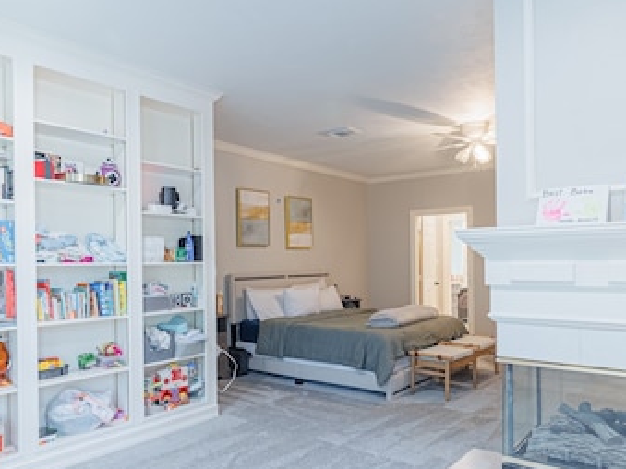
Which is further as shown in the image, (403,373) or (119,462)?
(403,373)

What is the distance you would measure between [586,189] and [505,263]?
1.34 feet

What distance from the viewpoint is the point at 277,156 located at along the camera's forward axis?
645cm

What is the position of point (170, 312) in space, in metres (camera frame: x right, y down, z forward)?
(-1.11, 0.61, 3.86)

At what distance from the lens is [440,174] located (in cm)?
746

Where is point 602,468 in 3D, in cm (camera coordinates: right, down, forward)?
(114, 93, 203)

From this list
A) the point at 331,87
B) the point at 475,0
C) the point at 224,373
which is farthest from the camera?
the point at 224,373

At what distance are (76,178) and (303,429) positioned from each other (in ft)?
7.70

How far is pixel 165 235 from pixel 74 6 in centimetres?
182

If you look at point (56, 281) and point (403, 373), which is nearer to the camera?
point (56, 281)

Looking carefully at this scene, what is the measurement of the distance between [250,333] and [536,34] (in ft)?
13.4

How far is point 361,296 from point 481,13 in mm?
5449

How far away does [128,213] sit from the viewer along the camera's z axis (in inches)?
137

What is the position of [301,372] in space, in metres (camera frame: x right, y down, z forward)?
(-0.13, 1.39, 5.06)

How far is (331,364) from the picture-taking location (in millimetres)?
4828

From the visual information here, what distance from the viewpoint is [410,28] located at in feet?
10.2

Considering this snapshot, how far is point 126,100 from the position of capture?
3537 millimetres

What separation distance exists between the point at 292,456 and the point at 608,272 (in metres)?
2.10

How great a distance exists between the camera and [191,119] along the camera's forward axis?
13.7 ft

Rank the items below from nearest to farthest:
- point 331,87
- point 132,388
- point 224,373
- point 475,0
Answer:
point 475,0 → point 132,388 → point 331,87 → point 224,373

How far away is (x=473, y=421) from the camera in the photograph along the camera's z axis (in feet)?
12.7

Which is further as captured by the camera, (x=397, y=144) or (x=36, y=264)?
(x=397, y=144)

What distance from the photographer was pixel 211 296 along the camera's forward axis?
4066 mm
